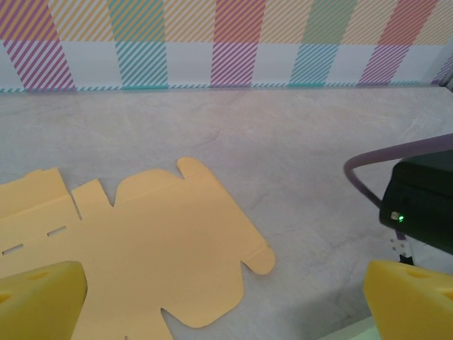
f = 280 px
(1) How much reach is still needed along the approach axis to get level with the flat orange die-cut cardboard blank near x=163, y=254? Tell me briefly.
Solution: Looks like 7.0 inches.
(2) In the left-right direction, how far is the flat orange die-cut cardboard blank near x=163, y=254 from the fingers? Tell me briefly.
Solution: About 2.7 inches to the left.
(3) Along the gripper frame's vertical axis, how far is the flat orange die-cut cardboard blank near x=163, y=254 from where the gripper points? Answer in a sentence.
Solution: It's 6.1 inches down in the gripper's frame.
